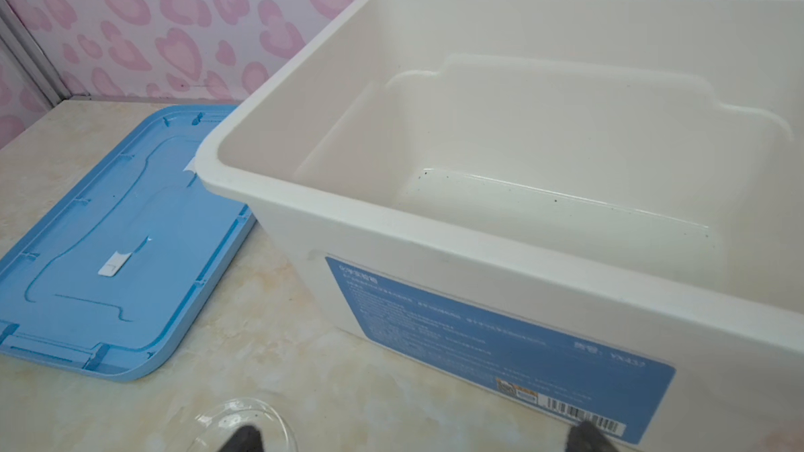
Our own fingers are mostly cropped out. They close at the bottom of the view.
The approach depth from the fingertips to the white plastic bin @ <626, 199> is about 11.0 inches.
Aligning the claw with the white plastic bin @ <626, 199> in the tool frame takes 7.4 inches to the right and 3.6 inches down.
